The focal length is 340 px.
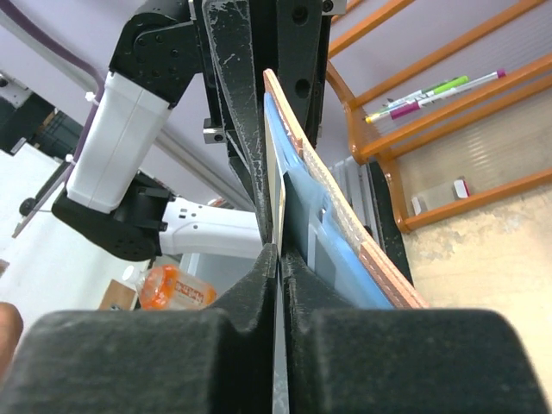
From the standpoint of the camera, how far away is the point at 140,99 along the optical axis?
287mm

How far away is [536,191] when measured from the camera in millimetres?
448

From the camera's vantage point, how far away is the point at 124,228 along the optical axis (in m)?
0.39

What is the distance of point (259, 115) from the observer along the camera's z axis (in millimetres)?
171

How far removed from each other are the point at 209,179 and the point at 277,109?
2.114 feet

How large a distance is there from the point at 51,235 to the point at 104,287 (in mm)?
527

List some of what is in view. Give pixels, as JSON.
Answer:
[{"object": "thin pale credit card", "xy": [274, 172]}]

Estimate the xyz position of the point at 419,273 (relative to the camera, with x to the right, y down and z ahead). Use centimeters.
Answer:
(20.3, 9.1, 49.5)

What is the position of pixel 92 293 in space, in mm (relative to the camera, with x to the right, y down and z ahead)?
(-1388, 603, 2464)

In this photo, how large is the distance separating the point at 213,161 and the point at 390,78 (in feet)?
1.32

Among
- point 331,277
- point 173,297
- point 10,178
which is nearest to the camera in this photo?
point 331,277

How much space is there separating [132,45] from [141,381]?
0.28m

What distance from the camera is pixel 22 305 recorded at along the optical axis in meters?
2.17

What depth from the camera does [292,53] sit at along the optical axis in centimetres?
16.4

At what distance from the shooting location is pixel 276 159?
0.402 feet

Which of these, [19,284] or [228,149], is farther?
[19,284]

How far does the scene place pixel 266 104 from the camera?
0.458 feet

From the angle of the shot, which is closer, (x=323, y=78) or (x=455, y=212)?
(x=323, y=78)
